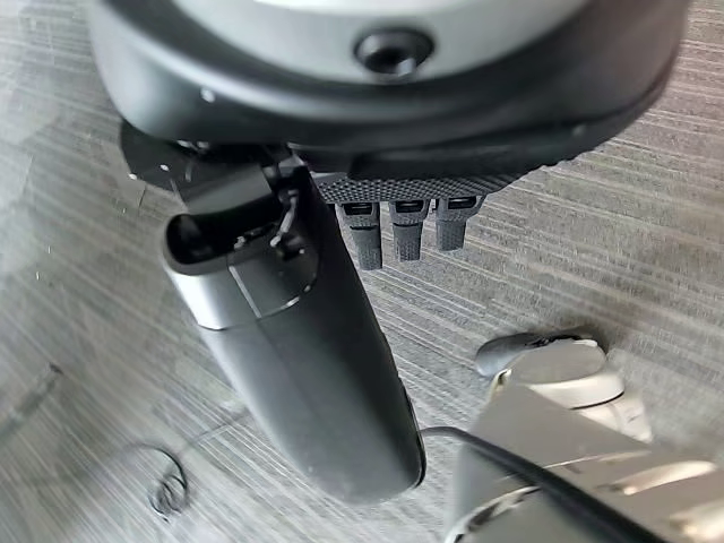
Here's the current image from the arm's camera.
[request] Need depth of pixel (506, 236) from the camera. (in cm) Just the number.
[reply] 58.0
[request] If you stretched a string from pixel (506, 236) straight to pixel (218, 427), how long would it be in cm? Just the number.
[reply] 71.6
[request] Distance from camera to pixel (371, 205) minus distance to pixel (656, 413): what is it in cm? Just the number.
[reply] -35.8
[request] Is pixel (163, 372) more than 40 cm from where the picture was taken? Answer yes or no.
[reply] Yes
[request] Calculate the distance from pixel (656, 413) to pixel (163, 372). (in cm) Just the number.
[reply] 97.8
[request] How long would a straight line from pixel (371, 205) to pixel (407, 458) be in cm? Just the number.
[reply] 8.9
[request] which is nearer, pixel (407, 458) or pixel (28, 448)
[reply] pixel (407, 458)
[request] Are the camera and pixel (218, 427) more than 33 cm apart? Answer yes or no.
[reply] Yes
